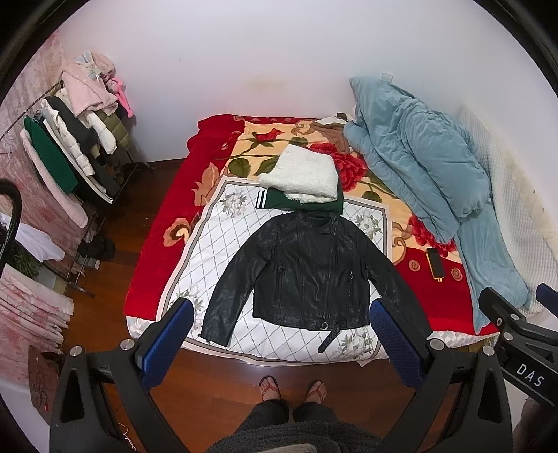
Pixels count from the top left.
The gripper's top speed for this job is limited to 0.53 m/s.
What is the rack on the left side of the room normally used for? Hanging clothes
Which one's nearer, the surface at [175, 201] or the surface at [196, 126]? the surface at [175, 201]
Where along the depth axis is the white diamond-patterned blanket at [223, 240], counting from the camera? about 32.1 inches
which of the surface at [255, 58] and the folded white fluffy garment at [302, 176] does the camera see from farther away the surface at [255, 58]
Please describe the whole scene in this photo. A wide-angle view shows a room with a dark reddish-brown floor, pale walls and bedding with flower patterns. A black jacket is spread out flat with folded clothing above it, and a clothes rack full of garments stands on the left. A person's feet in sandals are visible at the bottom, and black gripper parts show along the lower edges.
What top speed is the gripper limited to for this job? The gripper is limited to a top speed of 0.53 m/s.
